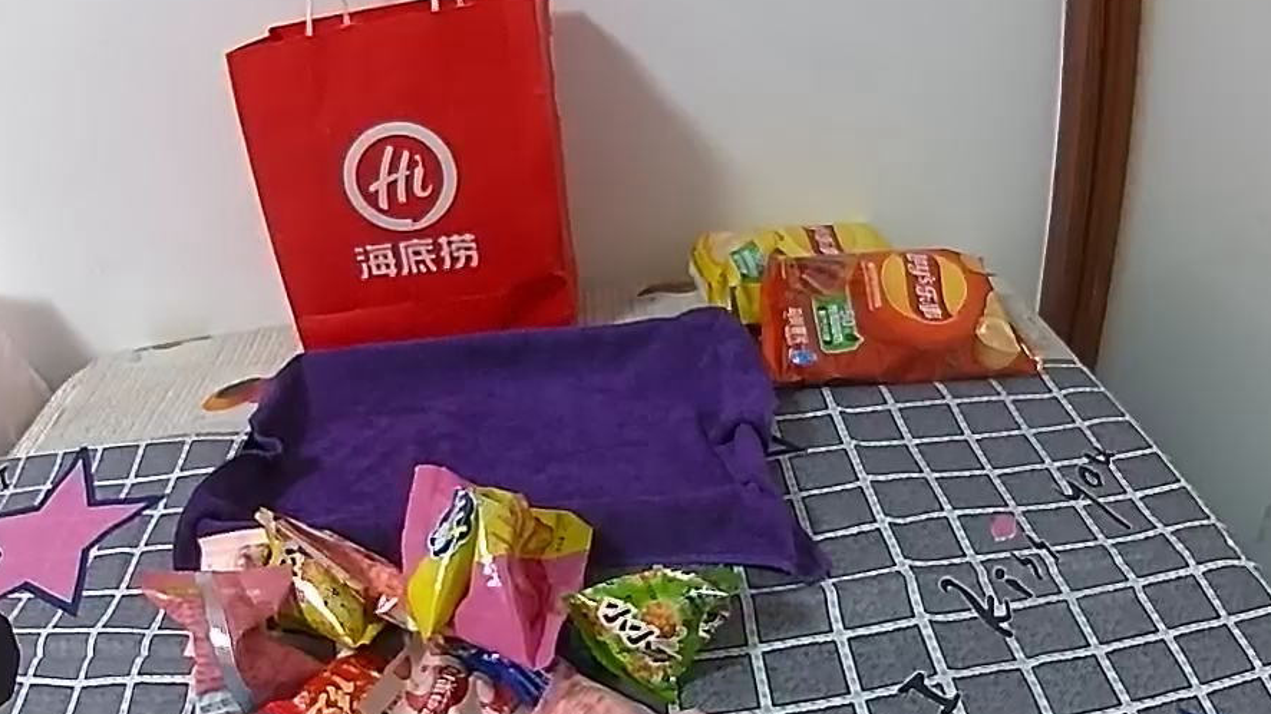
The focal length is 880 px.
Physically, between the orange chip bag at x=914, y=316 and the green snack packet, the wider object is the orange chip bag.
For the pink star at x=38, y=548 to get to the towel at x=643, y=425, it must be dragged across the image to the right.
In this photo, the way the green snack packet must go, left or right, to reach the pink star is left.
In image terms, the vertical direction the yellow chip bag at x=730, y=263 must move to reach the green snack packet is down.
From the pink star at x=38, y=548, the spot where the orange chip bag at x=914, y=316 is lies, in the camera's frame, 63 cm right, 17 cm up and 10 cm forward.
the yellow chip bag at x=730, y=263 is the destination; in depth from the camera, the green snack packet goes farther
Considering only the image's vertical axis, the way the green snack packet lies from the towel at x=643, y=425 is down.
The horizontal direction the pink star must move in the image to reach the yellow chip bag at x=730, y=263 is right.
